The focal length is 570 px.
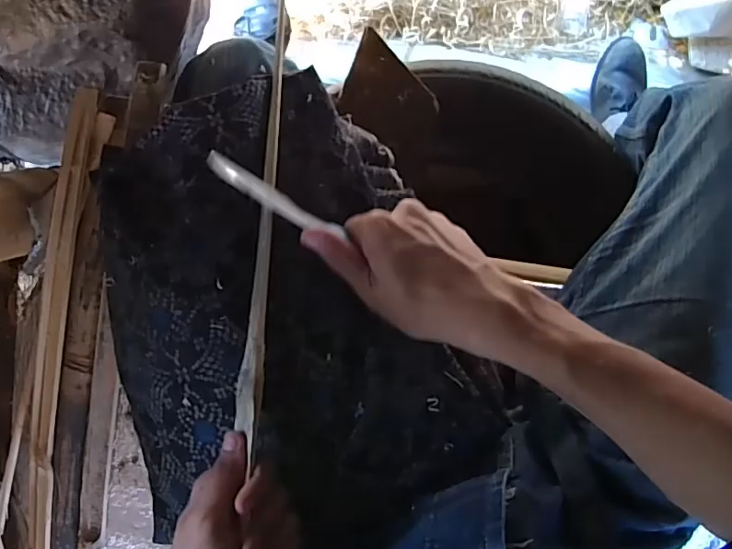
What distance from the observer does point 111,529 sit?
0.522 metres

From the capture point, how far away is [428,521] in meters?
0.322

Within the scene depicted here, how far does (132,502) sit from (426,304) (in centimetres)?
39.8

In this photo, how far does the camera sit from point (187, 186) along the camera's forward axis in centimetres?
37.0

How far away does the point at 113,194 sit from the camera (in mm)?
381

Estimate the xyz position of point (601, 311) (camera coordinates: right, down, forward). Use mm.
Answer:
(186, 33, 419)

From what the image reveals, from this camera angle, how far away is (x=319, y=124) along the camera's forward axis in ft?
1.330

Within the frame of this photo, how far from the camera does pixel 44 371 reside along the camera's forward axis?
0.476 m

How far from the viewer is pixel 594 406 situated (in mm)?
306

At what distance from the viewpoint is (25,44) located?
58.1 cm

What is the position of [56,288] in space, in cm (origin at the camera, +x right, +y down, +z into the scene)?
(-28.0, 2.0, 46.2)

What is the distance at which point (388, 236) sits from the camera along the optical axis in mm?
348

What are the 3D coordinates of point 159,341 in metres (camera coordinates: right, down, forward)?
(-0.139, 0.048, 0.367)
